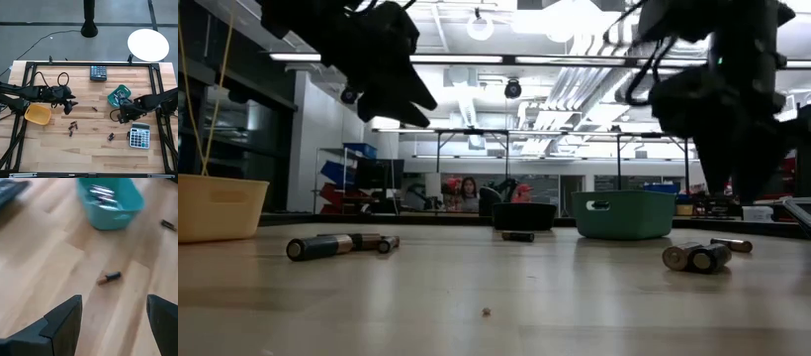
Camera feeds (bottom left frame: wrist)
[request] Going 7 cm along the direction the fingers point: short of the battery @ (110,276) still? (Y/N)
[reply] Y
